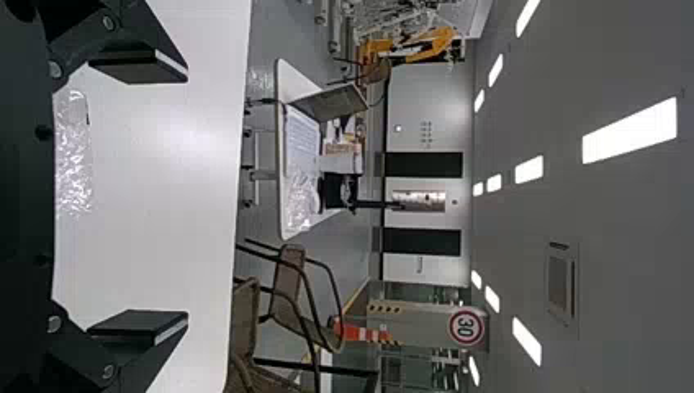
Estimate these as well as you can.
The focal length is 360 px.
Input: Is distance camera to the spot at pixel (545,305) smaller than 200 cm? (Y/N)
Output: N
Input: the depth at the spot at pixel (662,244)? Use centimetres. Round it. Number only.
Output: 225
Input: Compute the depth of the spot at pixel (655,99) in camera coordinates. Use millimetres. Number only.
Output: 2384
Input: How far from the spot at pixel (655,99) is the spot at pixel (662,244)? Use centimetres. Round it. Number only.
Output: 98
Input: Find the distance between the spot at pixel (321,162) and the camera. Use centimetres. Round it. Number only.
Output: 156
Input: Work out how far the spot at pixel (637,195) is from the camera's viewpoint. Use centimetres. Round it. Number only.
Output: 253
